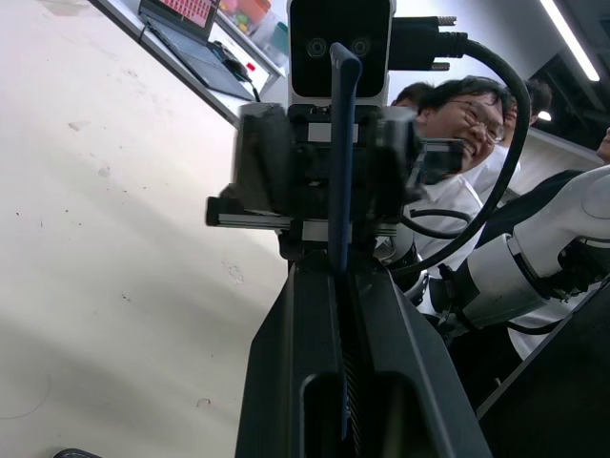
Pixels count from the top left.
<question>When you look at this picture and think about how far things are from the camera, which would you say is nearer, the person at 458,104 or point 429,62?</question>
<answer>point 429,62</answer>
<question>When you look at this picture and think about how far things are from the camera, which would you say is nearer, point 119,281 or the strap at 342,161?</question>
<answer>strap at 342,161</answer>
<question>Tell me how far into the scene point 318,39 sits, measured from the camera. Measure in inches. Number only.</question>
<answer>6.2</answer>
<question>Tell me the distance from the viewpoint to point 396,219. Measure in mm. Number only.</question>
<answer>113</answer>
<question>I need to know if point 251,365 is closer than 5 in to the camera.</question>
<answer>yes</answer>
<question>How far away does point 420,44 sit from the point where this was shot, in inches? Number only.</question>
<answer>6.5</answer>
